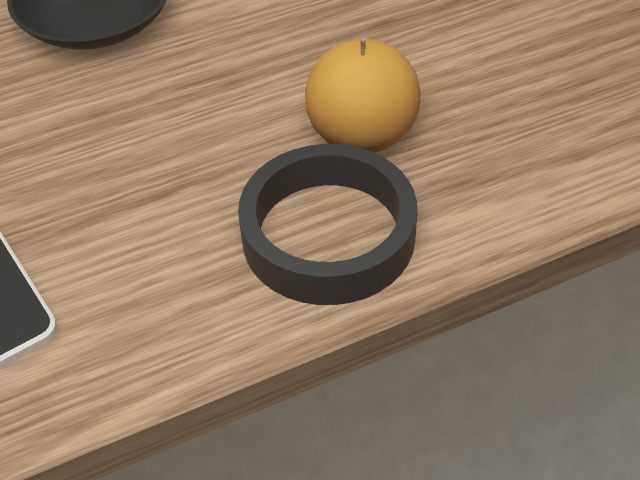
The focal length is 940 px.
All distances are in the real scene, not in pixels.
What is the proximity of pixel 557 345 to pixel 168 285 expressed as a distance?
3.770 feet

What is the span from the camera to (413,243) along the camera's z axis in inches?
19.62

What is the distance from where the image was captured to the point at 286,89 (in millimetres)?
596

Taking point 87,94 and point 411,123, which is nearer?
point 411,123

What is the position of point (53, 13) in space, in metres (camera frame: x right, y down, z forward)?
(-0.183, -0.156, 0.647)

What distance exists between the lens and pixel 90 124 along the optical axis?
58.0 centimetres

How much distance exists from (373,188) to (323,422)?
0.980 meters

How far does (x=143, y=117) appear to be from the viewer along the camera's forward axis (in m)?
0.583

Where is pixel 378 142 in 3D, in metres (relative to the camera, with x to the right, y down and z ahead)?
(0.033, -0.055, 0.527)

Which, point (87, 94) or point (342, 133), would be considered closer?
point (342, 133)

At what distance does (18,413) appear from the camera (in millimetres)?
449

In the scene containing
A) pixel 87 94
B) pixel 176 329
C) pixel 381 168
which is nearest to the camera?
pixel 176 329

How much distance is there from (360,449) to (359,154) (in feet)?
3.197

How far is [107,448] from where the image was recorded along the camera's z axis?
441mm

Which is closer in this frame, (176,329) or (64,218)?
(176,329)

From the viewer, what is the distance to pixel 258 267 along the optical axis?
0.489 m

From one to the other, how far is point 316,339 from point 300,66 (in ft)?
0.700

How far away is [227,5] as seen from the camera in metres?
0.655

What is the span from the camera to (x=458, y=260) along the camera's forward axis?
502 mm

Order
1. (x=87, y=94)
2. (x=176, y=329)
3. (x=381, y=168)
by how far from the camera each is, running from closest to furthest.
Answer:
(x=176, y=329), (x=381, y=168), (x=87, y=94)

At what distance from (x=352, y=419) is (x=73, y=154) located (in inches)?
38.36

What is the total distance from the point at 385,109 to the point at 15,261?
8.44 inches

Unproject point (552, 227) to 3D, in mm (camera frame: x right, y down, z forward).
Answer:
(127, -7, 515)
